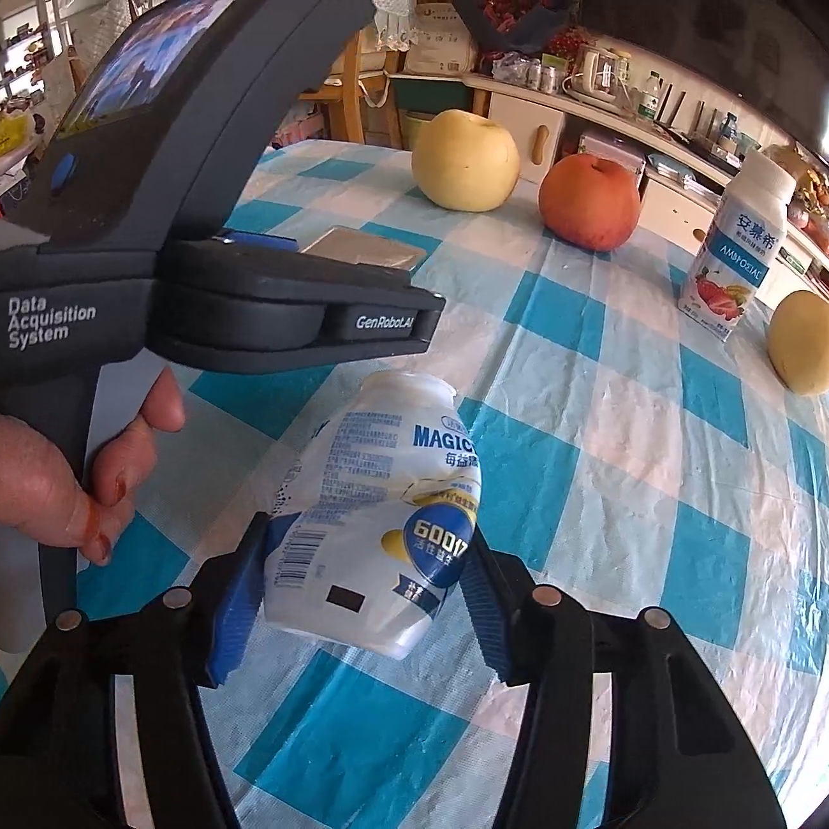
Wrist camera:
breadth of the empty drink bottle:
2in
